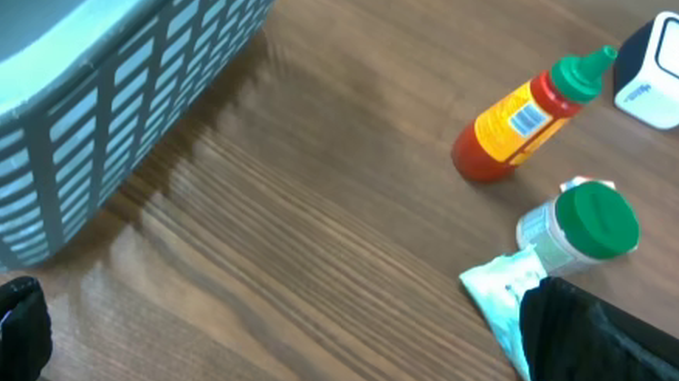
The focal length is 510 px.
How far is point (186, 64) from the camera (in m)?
0.294
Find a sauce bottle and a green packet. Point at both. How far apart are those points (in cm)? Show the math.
Sauce bottle: pixel (520, 123), depth ≈ 43.8 cm
Green packet: pixel (496, 281), depth ≈ 43.3 cm
Gap across the image ≈ 13.8 cm
Depth gap = 43.8 - 43.3 = 0.5 cm
Distance = √(gap across the image² + depth gap²) = √(13.8² + 0.5²) = 13.8 cm
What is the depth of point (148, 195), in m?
0.410
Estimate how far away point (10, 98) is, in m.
0.116
